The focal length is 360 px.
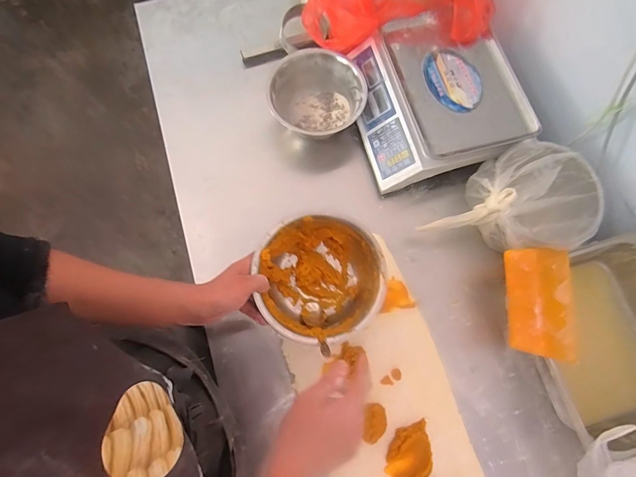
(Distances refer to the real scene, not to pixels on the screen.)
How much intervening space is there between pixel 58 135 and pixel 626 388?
7.823 ft

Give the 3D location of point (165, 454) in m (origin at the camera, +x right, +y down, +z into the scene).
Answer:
(-0.131, 0.185, 0.314)

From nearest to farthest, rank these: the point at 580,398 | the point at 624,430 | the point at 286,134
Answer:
the point at 624,430, the point at 580,398, the point at 286,134

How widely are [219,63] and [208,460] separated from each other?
0.85m

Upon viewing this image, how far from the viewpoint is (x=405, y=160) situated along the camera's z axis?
72.3 centimetres

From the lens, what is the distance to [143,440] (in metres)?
0.30

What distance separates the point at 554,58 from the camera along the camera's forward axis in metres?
0.84

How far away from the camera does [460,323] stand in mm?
711

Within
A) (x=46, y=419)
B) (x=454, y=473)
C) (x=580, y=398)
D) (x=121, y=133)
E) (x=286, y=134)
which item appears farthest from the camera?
(x=121, y=133)

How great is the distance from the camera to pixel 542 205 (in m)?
0.65

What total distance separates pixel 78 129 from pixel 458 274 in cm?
194.8

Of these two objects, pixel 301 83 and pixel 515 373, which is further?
pixel 301 83

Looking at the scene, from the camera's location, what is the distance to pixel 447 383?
66.2 centimetres

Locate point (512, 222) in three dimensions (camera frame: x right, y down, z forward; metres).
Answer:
(0.344, -0.028, 0.640)

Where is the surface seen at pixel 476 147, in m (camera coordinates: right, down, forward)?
(0.298, -0.171, 0.681)

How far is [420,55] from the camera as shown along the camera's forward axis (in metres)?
0.75

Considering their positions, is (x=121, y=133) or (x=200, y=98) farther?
(x=121, y=133)

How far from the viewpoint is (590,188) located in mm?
666

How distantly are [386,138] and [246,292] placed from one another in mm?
444

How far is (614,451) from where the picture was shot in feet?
1.86

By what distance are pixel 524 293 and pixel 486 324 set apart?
12.0 cm

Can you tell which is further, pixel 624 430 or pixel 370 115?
pixel 370 115

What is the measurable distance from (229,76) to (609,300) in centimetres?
100.3
